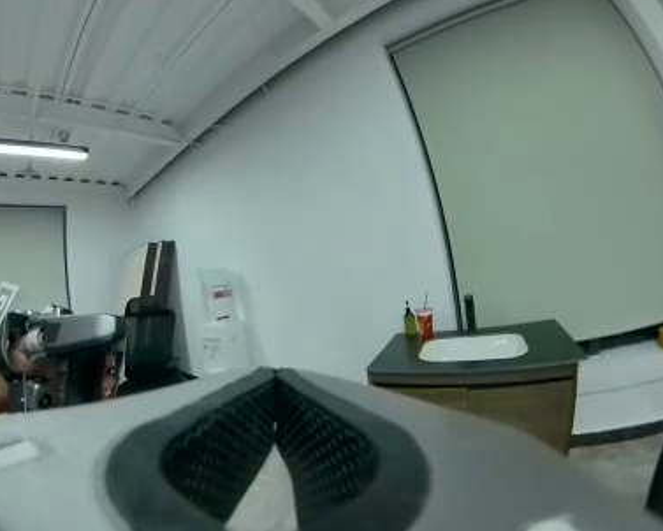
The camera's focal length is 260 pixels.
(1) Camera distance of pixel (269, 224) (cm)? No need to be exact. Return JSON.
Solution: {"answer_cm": 191}
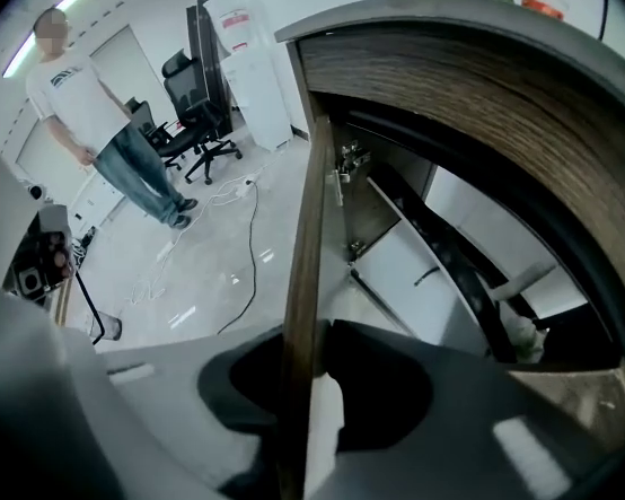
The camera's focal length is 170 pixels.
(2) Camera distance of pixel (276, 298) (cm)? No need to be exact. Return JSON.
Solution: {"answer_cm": 78}
